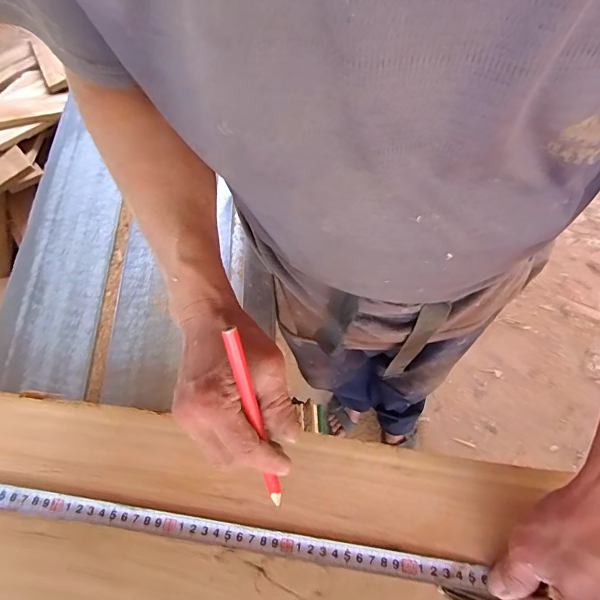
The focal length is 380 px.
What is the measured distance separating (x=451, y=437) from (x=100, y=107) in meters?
1.230

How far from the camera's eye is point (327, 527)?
0.321 meters

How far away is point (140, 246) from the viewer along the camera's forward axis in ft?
1.539

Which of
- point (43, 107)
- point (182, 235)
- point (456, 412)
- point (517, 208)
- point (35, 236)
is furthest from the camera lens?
point (43, 107)

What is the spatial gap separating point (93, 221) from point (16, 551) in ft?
1.150

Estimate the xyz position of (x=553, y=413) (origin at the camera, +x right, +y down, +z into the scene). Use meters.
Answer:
(0.825, 0.369, 1.236)

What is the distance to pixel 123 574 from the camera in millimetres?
305

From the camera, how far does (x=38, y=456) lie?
348mm

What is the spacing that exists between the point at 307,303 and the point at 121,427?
22.5cm

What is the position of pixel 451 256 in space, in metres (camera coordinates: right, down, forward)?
(0.101, -0.029, 0.256)

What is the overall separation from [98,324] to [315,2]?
39.0 centimetres

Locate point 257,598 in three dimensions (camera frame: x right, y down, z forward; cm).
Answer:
(-3.3, 23.2, 29.6)

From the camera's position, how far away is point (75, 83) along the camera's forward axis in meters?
0.311

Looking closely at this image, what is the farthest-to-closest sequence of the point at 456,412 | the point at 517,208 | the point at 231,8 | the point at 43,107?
1. the point at 43,107
2. the point at 456,412
3. the point at 517,208
4. the point at 231,8

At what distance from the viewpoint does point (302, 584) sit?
0.302 metres

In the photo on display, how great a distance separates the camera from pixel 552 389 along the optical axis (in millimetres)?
1267

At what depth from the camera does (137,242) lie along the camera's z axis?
0.471 meters

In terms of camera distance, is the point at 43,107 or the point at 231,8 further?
the point at 43,107

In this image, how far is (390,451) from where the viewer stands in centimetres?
34.6

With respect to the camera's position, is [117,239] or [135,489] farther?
[117,239]

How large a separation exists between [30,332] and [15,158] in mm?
1182

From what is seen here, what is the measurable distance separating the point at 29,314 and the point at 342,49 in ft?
1.432

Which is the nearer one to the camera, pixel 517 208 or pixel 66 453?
pixel 517 208
